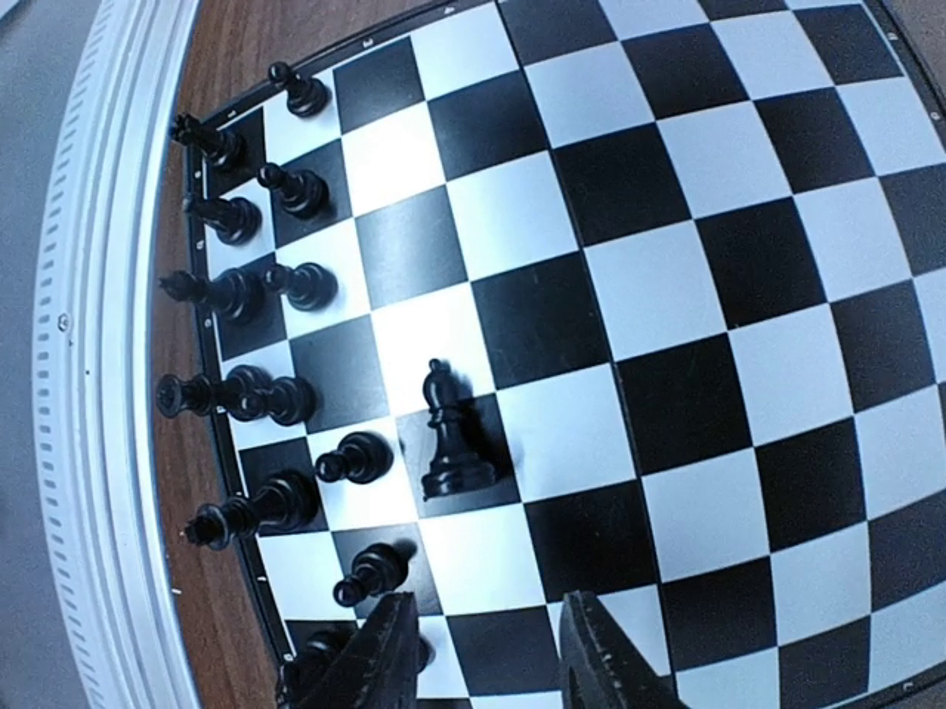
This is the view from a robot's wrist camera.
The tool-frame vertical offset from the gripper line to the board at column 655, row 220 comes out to 68 mm up.
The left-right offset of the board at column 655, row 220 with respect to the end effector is 45 mm right.
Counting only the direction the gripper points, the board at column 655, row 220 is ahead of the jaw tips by 69 mm.
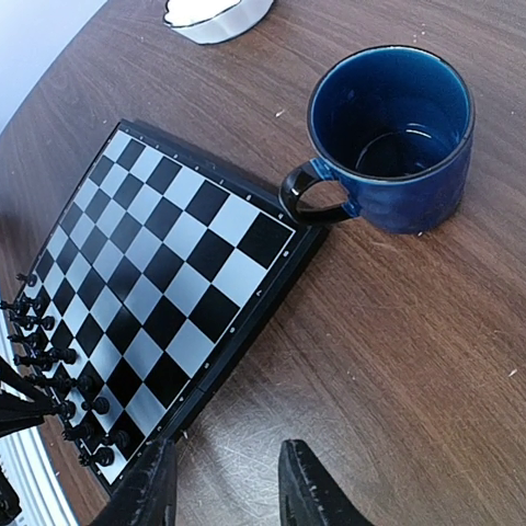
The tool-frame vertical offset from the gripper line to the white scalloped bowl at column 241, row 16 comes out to 187 mm up.
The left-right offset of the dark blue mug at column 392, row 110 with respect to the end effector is 109 mm right.
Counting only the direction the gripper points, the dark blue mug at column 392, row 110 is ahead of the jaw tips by 171 mm.
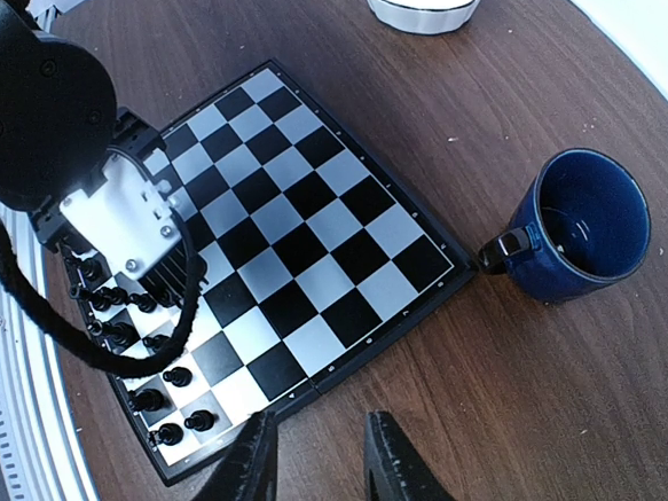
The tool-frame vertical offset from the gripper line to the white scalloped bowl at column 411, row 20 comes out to 135 mm up.
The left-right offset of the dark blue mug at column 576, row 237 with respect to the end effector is 206 mm right.
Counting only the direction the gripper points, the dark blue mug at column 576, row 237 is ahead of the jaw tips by 172 mm.
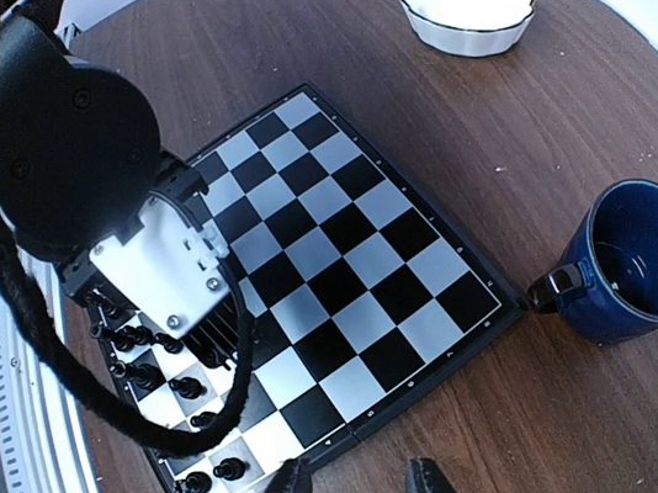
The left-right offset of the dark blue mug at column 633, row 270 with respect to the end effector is 208 mm right.
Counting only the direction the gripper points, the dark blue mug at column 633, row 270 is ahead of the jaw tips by 175 mm.
